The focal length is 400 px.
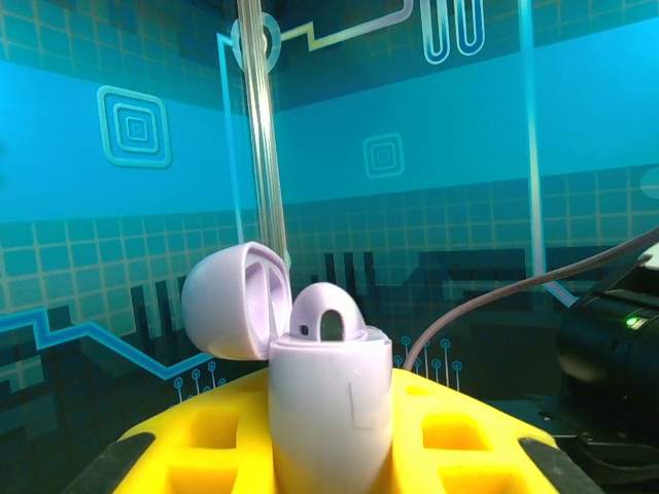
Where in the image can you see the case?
(330, 402)

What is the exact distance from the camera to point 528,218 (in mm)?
623

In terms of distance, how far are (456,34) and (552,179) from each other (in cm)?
27.7

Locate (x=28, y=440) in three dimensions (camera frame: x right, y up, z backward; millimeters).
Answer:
(-357, -231, -471)

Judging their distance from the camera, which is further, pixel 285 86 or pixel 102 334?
pixel 285 86

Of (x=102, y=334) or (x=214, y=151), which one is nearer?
(x=102, y=334)

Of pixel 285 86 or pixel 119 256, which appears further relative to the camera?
pixel 285 86

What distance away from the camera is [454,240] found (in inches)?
26.90

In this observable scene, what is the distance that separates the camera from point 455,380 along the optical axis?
71.0 cm

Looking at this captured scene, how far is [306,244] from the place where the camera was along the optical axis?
0.832 metres

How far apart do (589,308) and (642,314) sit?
0.091 ft

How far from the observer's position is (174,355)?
0.654m

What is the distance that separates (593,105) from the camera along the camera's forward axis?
56.4 centimetres

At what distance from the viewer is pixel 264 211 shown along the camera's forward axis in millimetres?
840

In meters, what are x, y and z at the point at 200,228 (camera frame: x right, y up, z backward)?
(-0.230, 0.031, -0.712)

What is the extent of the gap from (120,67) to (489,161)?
58.5 cm

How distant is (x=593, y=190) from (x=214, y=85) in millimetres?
665

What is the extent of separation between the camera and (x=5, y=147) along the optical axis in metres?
0.466
